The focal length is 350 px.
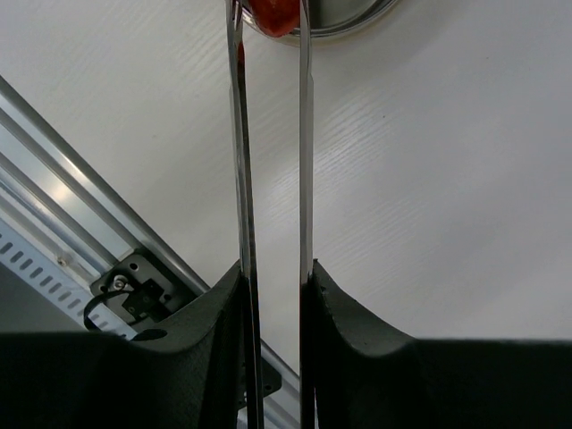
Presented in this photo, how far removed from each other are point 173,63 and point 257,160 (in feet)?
0.281

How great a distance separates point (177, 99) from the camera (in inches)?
9.53

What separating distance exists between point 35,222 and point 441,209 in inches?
12.95

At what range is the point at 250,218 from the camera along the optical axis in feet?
0.914

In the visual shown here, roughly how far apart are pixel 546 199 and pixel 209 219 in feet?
0.850

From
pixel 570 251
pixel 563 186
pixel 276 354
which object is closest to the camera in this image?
pixel 563 186

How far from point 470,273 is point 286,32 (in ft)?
0.778

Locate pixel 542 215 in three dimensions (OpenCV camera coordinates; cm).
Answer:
(19.8, -0.1, 26.7)

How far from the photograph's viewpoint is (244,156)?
0.845 feet

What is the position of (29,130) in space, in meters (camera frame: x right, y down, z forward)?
(-0.191, -0.064, 0.257)

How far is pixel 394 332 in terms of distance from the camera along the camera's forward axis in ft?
0.251

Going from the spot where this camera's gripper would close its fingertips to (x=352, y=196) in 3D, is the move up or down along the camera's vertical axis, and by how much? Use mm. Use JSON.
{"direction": "up", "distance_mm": 36}

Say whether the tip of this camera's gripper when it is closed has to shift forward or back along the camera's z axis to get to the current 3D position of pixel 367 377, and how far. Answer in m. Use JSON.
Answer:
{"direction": "back", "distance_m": 0.102}

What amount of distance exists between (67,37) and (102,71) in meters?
0.028

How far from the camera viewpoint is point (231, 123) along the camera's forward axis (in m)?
0.248

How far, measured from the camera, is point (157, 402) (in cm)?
4.6

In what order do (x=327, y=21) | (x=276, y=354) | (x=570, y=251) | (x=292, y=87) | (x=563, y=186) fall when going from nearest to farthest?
1. (x=327, y=21)
2. (x=292, y=87)
3. (x=563, y=186)
4. (x=570, y=251)
5. (x=276, y=354)

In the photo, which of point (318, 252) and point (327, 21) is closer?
point (327, 21)

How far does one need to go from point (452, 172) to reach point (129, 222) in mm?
256

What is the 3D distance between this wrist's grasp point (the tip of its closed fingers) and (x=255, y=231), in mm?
137

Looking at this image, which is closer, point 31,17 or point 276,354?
point 31,17

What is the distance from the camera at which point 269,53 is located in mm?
226

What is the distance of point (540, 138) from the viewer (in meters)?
0.241

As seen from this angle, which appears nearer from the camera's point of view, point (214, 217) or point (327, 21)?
point (327, 21)

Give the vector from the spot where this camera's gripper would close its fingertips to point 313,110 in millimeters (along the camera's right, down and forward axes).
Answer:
(22, -94, 92)

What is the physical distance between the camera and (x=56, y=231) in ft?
0.957

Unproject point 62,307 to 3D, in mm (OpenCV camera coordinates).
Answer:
(-212, 85, 328)
